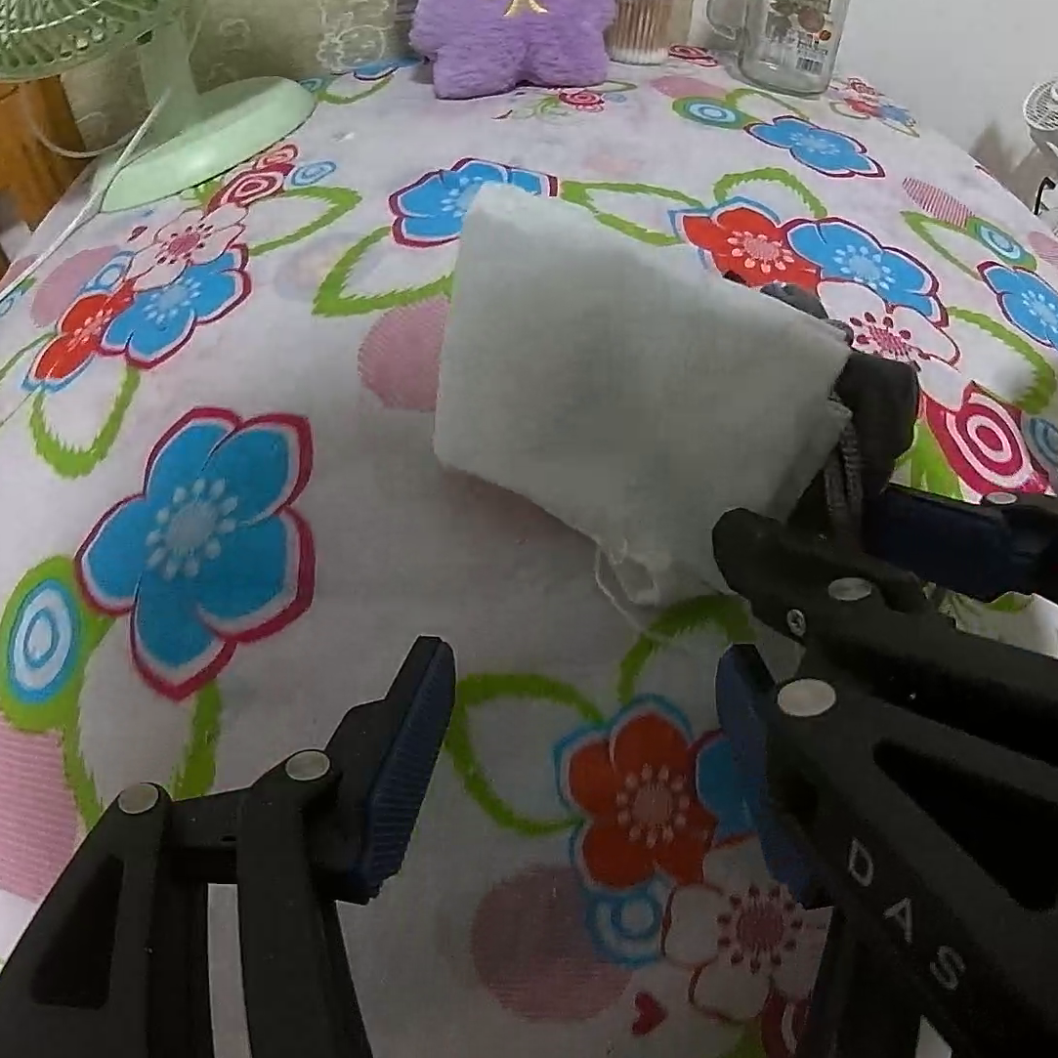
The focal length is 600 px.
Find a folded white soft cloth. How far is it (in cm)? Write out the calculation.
Position in the image: (626, 359)
Endpoints: (449, 310), (796, 501)
Apparent span = sqrt((796 - 449)^2 + (501 - 310)^2) = 396 px
Physical span: about 8.6 cm
Depth = focal length * physical span / apparent span = 600 * 8.6 / 396 = 13.0 cm
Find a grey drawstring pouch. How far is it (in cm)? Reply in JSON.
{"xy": [880, 399], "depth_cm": 11.3}
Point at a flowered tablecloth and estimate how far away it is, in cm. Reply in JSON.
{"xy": [234, 301], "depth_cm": 20.0}
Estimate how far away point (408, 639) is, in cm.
13.4
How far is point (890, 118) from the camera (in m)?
0.36
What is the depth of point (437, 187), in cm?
24.7
